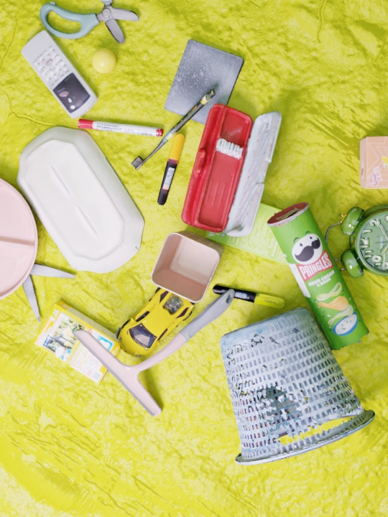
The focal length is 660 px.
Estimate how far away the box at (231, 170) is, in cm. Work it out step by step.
Edge pixels: (243, 113), (212, 231)
Actual span ≈ 19.0 cm
Span in the image = √((243 - 212)² + (231 - 113)²) = 122 px
Distance from the camera = focal length · actual span / span in the image = 660 · 19.0 / 122 = 102.8 cm
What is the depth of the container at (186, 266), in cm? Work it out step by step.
Edge pixels: (198, 235), (174, 293)
Actual span ≈ 10.2 cm
Span in the image = √((198 - 174)² + (293 - 235)²) = 63 px
Distance from the camera = focal length · actual span / span in the image = 660 · 10.2 / 63 = 106.9 cm
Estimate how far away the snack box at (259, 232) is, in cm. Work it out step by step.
Edge pixels: (205, 233), (287, 260)
Actual span ≈ 14.1 cm
Span in the image = √((287 - 205)² + (260 - 233)²) = 86 px
Distance from the camera = focal length · actual span / span in the image = 660 · 14.1 / 86 = 108.2 cm
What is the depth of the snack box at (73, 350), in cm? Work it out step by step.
Edge pixels: (40, 331), (106, 372)
Actual span ≈ 13.7 cm
Span in the image = √((106 - 40)² + (372 - 331)²) = 78 px
Distance from the camera = focal length · actual span / span in the image = 660 · 13.7 / 78 = 115.9 cm
